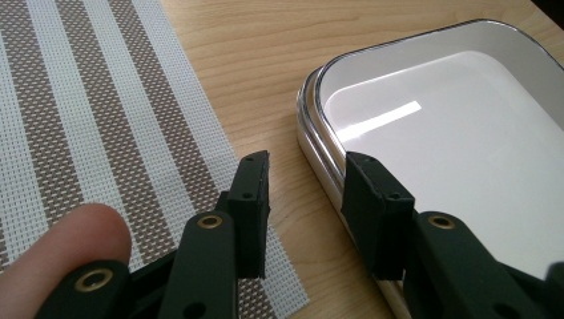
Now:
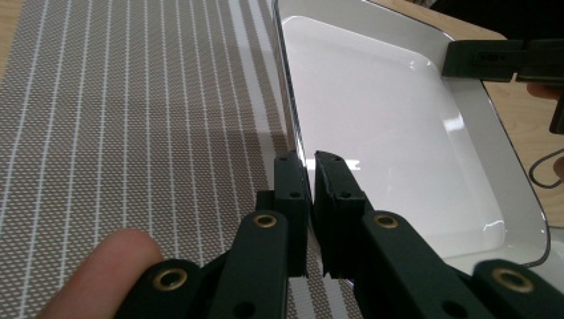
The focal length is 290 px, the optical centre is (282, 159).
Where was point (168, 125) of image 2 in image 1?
out of view
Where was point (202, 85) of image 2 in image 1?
out of view
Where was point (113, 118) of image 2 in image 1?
out of view
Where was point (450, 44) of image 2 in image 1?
moved
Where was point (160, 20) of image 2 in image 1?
out of view
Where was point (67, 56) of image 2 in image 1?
out of view
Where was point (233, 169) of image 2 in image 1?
out of view
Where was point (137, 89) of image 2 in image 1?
out of view
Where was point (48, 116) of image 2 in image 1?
out of view
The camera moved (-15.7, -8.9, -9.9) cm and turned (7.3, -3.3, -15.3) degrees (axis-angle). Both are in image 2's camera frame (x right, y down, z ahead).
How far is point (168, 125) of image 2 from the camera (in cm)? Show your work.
In image 1: out of view, so can't triangulate
Estimated depth ≈ 19.3 cm
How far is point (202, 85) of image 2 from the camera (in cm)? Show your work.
In image 1: out of view, so can't triangulate
Estimated depth ≈ 22.0 cm
